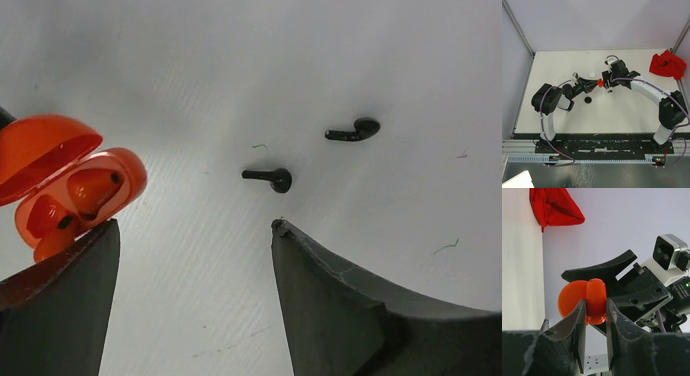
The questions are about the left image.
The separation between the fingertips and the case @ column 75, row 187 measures 48 mm.
